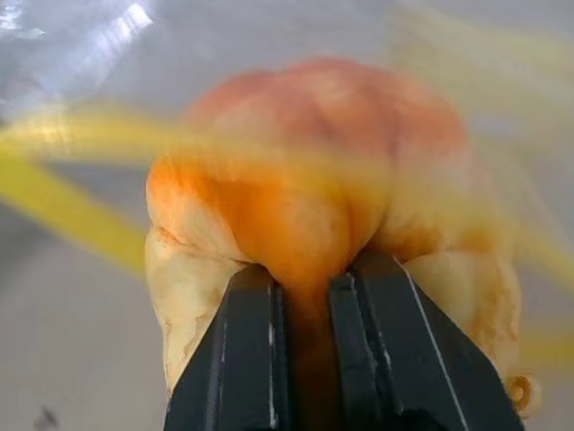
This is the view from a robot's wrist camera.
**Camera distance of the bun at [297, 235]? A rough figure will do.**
82mm.

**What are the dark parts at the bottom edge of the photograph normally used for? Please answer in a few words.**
Gripping and holding objects

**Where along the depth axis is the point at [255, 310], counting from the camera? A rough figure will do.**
74mm.

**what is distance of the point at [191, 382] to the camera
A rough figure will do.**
66mm.

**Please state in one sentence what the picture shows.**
Two black gripper fingers reach toward a rounded, bun-like object in orange and cream, with yellow bands crossing in front of a grey background.

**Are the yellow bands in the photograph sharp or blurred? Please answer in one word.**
Blurred

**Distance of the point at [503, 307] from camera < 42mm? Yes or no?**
No.

